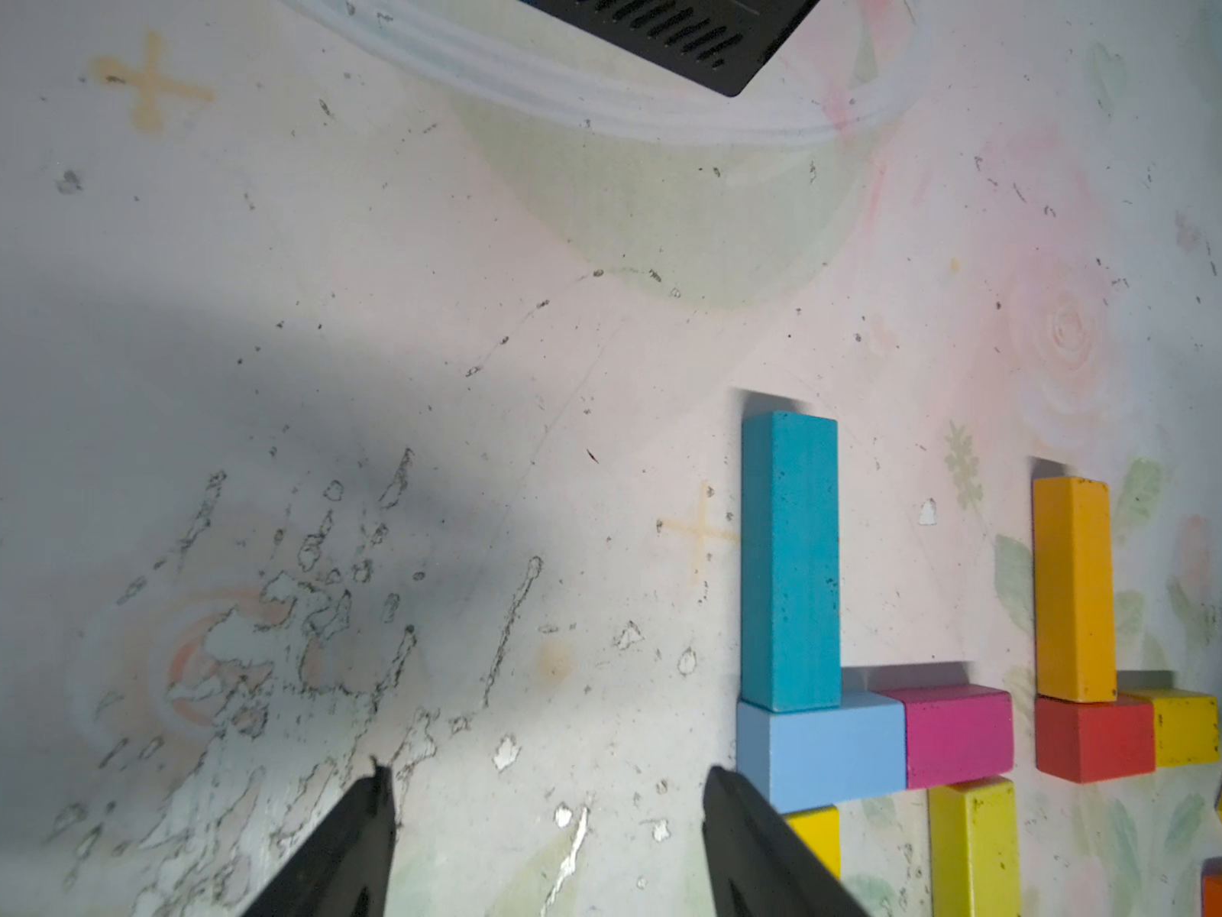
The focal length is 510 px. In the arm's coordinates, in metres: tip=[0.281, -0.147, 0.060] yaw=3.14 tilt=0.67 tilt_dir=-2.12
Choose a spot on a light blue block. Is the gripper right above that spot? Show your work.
Light blue block: at (790, 444)
Going straight down, the gripper lands at: (484, 691)
Gap right in the picture ~ 0.095 m
Gap up in the picture ~ 0.066 m
Picture right, in the arm's axes = (cos(yaw), sin(yaw)) = (cos(3.14), sin(3.14)) = (-1.000, 0.002)
Picture up, in the arm's axes = (-sin(yaw), cos(yaw)) = (-0.002, -1.000)
Move = gap right * picture right + gap up * picture up = 0.095 * (-1.000, 0.002) + 0.066 * (-0.002, -1.000) = (-0.095, -0.066) m
Goal = tip + move = (0.281, -0.147) + (-0.095, -0.066) = (0.186, -0.213) m
Distance to move = sqrt((-0.095)**2 + (-0.066)**2) = 0.116 m
Lined up (within 0.02 m)? 0.116 >= 0.02, so no
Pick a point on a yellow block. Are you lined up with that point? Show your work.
Yellow block: at (974, 810)
Going straight down, the gripper lands at: (484, 691)
Gap right in the picture ~ 0.177 m
Gap up in the picture ~ -0.054 m
Picture right, in the arm's axes = (cos(yaw), sin(yaw)) = (cos(3.14), sin(3.14)) = (-1.000, 0.002)
Picture up, in the arm's axes = (-sin(yaw), cos(yaw)) = (-0.002, -1.000)
Move = gap right * picture right + gap up * picture up = 0.177 * (-1.000, 0.002) + (-0.054) * (-0.002, -1.000) = (-0.177, 0.054) m
Goal = tip + move = (0.281, -0.147) + (-0.177, 0.054) = (0.104, -0.093) m
Distance to move = sqrt((-0.177)**2 + 0.054**2) = 0.185 m
Lined up (within 0.02 m)? 0.185 >= 0.02, so no
